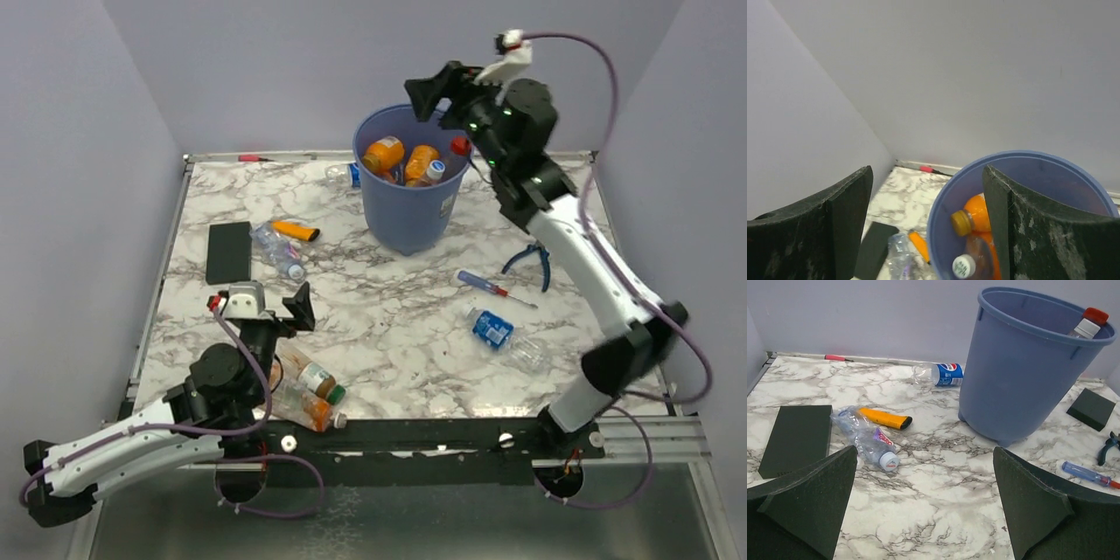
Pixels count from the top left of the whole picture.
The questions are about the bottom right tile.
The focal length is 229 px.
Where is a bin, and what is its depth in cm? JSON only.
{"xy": [1021, 379], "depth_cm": 38.5}
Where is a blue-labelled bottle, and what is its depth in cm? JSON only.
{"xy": [942, 375], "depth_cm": 62.1}
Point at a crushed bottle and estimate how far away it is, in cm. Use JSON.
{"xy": [866, 438], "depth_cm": 44.8}
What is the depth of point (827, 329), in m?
0.645
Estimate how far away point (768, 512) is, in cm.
7.0
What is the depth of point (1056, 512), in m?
0.073
